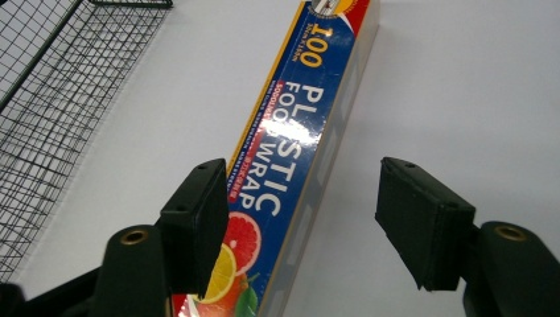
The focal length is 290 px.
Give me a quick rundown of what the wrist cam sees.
A long, mostly blue food wrap box lies at an angle on a plain white surface, between the two black gripper fingers. Part of a dark wire mesh basket or rack shows at the upper left.
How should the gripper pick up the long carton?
Across its narrow width, gently
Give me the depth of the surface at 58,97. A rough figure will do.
About 337 mm
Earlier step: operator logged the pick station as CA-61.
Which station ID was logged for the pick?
The pick station was logged as CA-61.
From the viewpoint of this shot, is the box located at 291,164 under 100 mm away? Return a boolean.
False
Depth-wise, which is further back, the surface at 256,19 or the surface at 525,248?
The surface at 256,19
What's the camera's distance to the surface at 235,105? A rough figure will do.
About 264 mm
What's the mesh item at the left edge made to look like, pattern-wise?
It has a dark wire grid with small rectangular openings.
